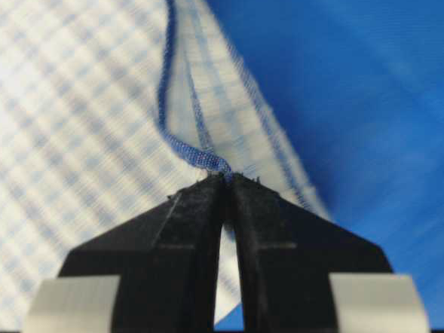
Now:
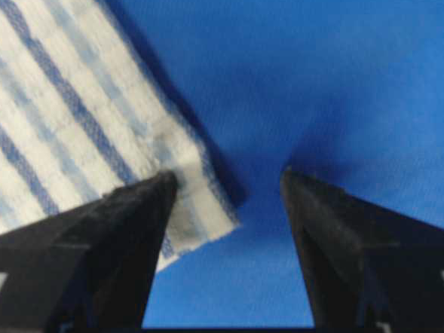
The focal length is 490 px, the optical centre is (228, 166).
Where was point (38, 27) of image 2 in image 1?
[87, 181]
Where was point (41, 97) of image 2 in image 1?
[91, 227]
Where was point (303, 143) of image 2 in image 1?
hidden
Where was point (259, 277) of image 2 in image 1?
out of view
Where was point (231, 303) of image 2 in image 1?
out of view
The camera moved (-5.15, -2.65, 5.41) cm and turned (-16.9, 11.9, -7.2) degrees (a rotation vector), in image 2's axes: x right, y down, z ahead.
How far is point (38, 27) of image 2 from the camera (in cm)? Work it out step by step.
Match in image 1: (87, 181)
Lens distortion: small
Without the rotation = (87, 181) rotated by (16.9, -11.9, 7.2) degrees = (-33, 0)
Shift in x = -33 − 38 = -71 px
Pixels from centre = -33 − 228 = -261 px
Depth = (focal length × move right − pixels from centre × move ahead) / shift = (490 × (-5.15) − (-261) × 5.41) / (-71) = (-2523.5 − (-1412.01)) / (-71) = -1111.49 / (-71) = 15.7 cm
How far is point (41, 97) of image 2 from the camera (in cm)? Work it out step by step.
Match in image 1: (91, 227)
Lens distortion: small
Without the rotation = (91, 227) rotated by (16.9, -11.9, 7.2) degrees = (-28, 54)
Shift in x = -28 − 41 = -69 px
Pixels from centre = -28 − 228 = -256 px
Depth = (focal length × move right − pixels from centre × move ahead) / shift = (490 × (-5.15) − (-256) × 5.41) / (-69) = (-2523.5 − (-1384.96)) / (-69) = -1138.54 / (-69) = 16.5 cm
